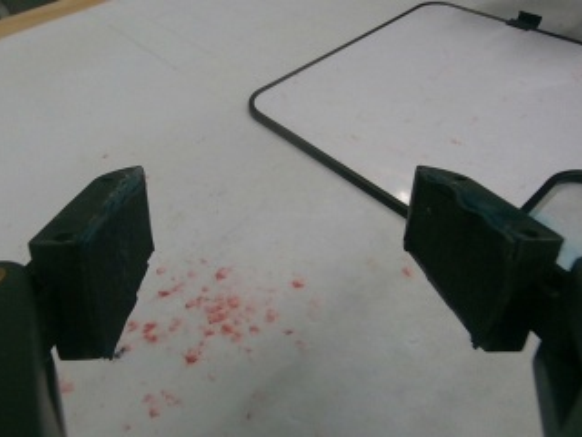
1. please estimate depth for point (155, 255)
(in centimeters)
17.2
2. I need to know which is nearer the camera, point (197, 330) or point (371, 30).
point (197, 330)
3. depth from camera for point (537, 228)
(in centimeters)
8.0
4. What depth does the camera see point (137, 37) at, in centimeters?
30.8
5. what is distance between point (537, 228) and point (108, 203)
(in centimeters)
8.8
